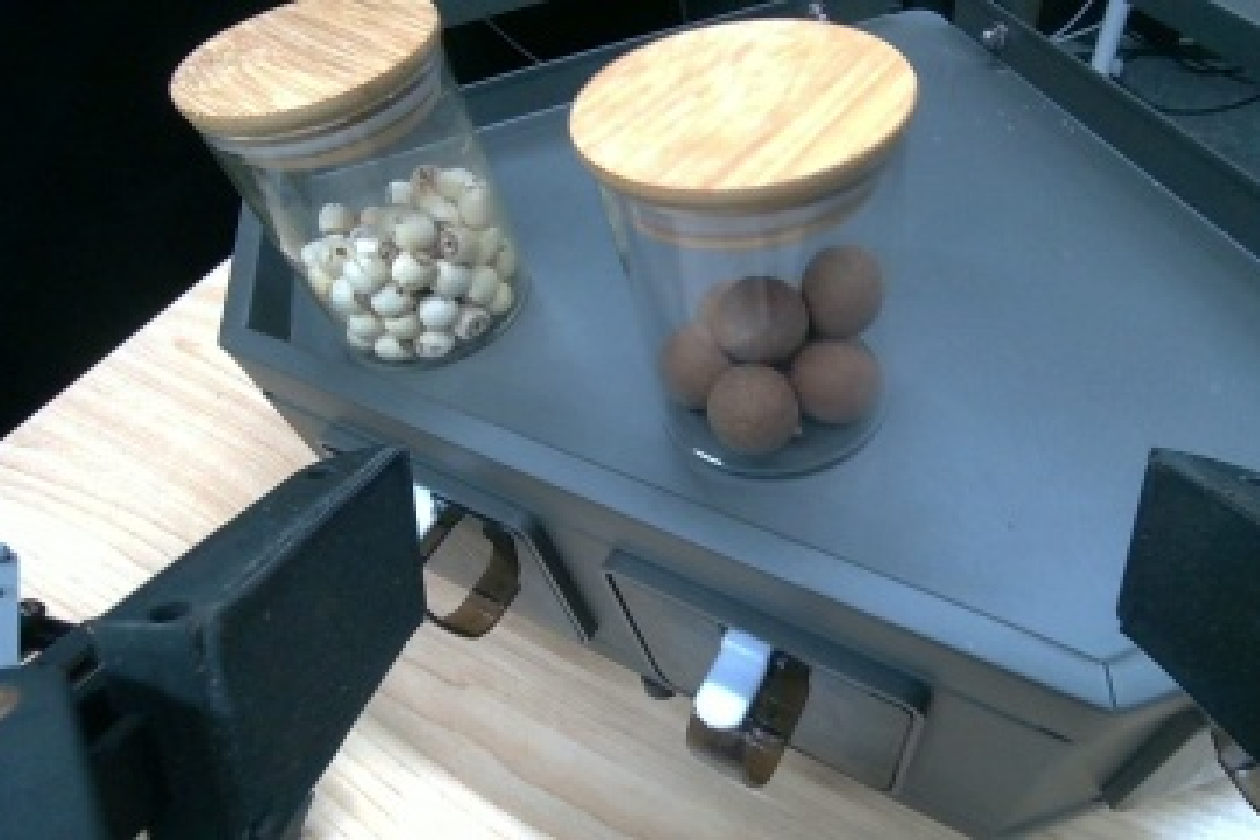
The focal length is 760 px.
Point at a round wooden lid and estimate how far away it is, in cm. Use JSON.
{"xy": [743, 113], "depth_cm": 14.2}
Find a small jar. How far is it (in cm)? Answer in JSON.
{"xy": [320, 99], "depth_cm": 17.1}
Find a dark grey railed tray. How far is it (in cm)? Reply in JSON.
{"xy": [1093, 337], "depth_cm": 21.0}
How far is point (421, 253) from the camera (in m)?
0.213
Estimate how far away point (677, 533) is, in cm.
16.7
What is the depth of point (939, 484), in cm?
18.7
